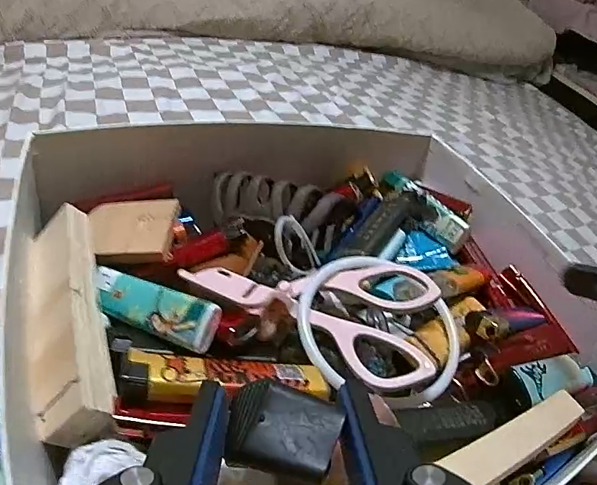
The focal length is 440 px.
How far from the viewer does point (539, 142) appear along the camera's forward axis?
84.9 centimetres

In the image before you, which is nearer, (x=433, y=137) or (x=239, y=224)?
(x=239, y=224)

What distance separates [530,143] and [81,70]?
0.845 meters

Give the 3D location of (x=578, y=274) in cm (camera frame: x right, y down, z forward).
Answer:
(13.8, 1.3, 18.5)

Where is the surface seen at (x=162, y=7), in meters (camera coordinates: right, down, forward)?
(-0.266, -0.479, 0.771)

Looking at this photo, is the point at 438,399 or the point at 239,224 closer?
the point at 438,399

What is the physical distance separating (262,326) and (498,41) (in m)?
1.239

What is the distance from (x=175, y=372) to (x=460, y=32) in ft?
3.845

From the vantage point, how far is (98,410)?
0.136m

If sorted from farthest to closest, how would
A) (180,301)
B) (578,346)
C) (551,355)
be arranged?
(578,346) → (551,355) → (180,301)

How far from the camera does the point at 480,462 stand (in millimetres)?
137

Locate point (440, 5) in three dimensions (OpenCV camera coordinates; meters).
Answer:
(0.383, -0.642, 1.023)

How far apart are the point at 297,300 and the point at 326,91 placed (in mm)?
584

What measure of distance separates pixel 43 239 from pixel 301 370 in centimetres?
14.9

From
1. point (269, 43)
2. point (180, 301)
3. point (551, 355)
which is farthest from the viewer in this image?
point (269, 43)

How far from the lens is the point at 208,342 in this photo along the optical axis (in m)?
0.173

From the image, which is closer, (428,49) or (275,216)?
(275,216)

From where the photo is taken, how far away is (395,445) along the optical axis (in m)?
0.084

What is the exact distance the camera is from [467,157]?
65.1cm

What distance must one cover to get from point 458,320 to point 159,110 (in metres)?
0.444

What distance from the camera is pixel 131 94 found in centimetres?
54.1

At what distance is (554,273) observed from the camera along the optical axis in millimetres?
264

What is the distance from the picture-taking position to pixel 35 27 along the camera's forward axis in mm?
653
